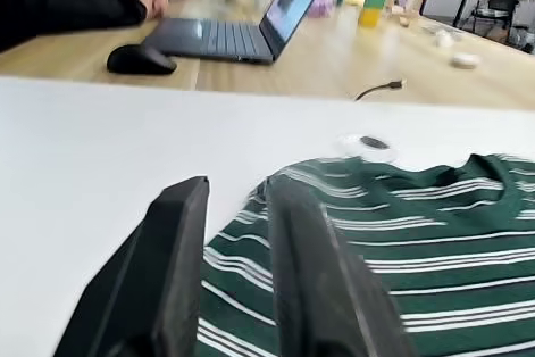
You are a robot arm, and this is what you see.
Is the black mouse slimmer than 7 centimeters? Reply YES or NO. YES
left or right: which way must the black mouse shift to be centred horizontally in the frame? Right
